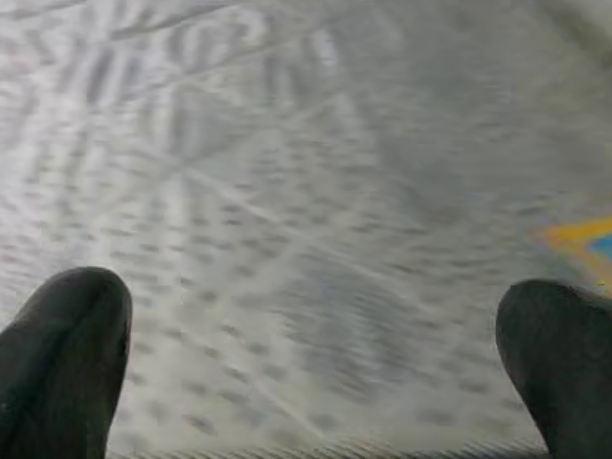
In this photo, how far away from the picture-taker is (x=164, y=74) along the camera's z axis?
14.51 inches

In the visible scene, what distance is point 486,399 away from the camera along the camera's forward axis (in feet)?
0.683

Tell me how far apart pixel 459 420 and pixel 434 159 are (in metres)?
0.161

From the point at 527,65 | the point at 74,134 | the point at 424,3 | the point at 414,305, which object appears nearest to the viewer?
the point at 414,305

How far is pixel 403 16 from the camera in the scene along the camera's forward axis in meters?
0.481

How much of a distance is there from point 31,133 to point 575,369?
297mm

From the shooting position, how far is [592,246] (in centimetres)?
28.0

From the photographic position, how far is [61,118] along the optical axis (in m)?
0.320

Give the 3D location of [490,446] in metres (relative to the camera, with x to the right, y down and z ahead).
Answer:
(0.061, 0.071, 0.195)

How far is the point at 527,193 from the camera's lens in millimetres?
309

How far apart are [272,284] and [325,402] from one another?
0.057 metres

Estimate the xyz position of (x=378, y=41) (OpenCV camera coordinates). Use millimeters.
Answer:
(52, -133, 438)

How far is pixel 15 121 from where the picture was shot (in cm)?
31.5

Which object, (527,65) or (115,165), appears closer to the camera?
(115,165)

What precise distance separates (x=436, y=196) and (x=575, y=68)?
0.215m

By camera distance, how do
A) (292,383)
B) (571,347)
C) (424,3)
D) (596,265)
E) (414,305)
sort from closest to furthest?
(571,347)
(292,383)
(414,305)
(596,265)
(424,3)

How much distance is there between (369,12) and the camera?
479mm

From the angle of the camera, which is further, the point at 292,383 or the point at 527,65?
the point at 527,65

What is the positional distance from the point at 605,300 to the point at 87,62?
35.7cm

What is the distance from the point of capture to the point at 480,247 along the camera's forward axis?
27.2cm

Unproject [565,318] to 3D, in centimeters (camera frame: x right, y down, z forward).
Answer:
(3.6, 1.2, 8.3)

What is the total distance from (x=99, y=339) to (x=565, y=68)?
1.425 feet

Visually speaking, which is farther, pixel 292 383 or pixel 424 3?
pixel 424 3
